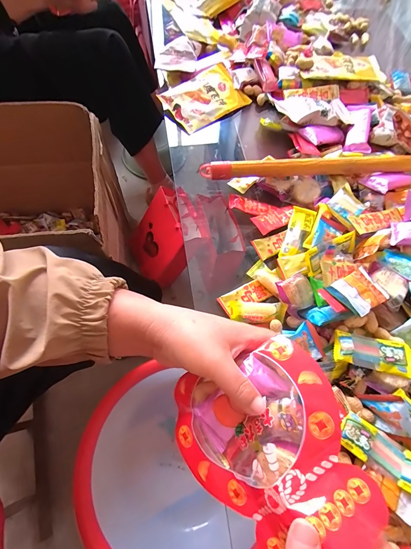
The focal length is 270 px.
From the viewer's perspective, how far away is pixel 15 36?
58.5 centimetres

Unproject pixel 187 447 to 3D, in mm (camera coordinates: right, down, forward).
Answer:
(-17, 169, 264)

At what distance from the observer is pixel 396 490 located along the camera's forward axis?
276 mm

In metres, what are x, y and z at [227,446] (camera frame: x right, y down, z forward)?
(0.020, 0.158, 0.249)

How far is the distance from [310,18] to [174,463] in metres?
1.021

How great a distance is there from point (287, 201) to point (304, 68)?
0.290 metres

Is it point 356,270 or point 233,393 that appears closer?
point 233,393

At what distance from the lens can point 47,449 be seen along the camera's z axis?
662 millimetres

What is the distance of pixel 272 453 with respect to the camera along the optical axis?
21.1 cm

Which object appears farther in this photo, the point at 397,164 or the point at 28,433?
the point at 28,433

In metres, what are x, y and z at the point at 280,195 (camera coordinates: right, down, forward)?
(0.119, -0.124, 0.428)

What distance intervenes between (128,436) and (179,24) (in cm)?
84.0

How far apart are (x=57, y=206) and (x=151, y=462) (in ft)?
2.608

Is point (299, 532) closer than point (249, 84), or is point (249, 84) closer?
point (299, 532)

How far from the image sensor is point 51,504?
2.018 feet

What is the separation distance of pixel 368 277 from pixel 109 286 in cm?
31.2

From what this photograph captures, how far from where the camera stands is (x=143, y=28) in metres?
1.007

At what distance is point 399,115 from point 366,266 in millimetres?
245

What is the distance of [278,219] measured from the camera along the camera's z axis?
40.9 centimetres

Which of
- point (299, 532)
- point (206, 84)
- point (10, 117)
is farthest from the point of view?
point (10, 117)

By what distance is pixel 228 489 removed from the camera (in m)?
0.243

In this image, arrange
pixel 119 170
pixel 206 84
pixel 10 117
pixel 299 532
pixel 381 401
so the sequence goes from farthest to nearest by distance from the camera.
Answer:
1. pixel 119 170
2. pixel 10 117
3. pixel 206 84
4. pixel 381 401
5. pixel 299 532

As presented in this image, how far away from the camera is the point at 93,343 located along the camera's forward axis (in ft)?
0.818
